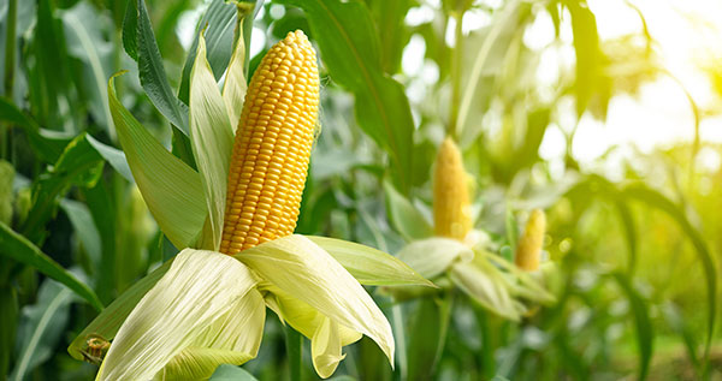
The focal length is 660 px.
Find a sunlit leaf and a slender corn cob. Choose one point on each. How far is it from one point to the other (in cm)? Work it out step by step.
Sunlit leaf: pixel (209, 140), depth ≈ 45.8 cm
Slender corn cob: pixel (273, 146), depth ≈ 46.6 cm
Difference across the image ≈ 4.3 cm
Depth difference = 46.6 − 45.8 = 0.8 cm
Straight-line distance = √(difference across the image² + depth difference²) = √(4.3² + 0.8²) = 4.4 cm
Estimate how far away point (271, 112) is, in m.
0.465
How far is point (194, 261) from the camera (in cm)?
41.9
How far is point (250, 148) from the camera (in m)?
0.463
